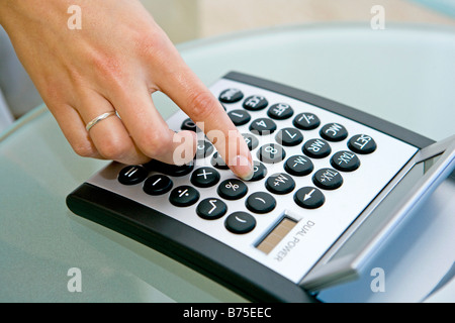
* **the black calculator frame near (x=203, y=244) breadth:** 0.11 meters
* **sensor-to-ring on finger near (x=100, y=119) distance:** 0.39 meters
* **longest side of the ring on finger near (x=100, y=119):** 0.02 meters
